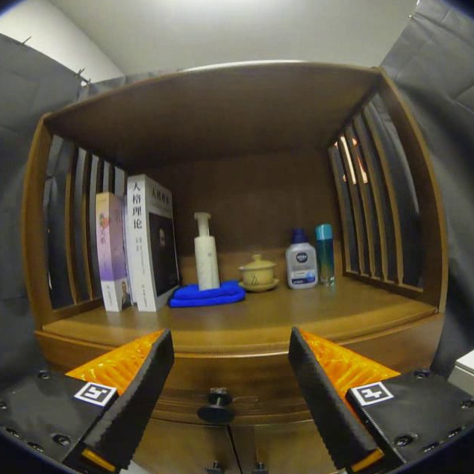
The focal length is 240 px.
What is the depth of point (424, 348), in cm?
20.0
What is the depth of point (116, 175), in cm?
56.8
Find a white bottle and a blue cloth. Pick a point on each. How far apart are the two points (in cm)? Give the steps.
White bottle: at (205, 250), depth ≈ 48.3 cm
Blue cloth: at (189, 296), depth ≈ 41.6 cm
Offset in the image plane ≈ 9.3 cm
Depth offset = 48.3 − 41.6 = 6.7 cm
Distance = √(offset in the image plane² + depth offset²) = √(9.3² + 6.7²) = 11.5 cm
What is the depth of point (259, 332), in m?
0.271
